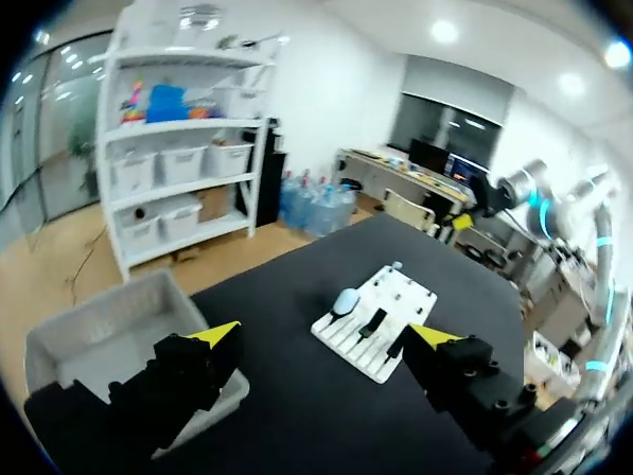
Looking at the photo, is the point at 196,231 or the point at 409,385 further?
the point at 196,231

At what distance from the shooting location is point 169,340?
6.5 cm

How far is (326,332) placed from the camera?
13.91 inches

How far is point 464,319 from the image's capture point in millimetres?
428

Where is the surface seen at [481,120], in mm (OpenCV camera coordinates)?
(2151, -1568, 2027)

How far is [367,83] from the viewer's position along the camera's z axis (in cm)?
242.5

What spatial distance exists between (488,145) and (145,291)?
10.960ft

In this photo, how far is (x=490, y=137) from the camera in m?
2.023

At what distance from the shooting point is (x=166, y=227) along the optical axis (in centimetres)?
127.6

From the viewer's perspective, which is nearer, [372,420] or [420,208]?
[372,420]

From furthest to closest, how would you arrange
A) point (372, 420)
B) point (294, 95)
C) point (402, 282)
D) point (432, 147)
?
point (432, 147), point (294, 95), point (402, 282), point (372, 420)

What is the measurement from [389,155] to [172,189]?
2.845 metres

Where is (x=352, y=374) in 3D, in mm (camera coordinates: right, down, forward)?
(55, 211, 294)

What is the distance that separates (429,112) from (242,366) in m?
3.419

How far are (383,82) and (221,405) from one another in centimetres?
362.6

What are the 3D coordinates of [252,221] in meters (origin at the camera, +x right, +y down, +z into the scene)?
(-0.549, -0.143, 1.874)

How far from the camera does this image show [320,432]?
207 millimetres

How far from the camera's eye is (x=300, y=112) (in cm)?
206.2

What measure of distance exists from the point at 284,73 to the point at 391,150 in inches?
75.29

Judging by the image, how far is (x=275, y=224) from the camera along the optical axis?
2.189 metres

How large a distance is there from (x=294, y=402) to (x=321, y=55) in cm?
265.5

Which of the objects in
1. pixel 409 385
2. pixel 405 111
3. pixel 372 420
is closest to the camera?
pixel 372 420

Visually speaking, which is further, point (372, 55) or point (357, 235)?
point (372, 55)
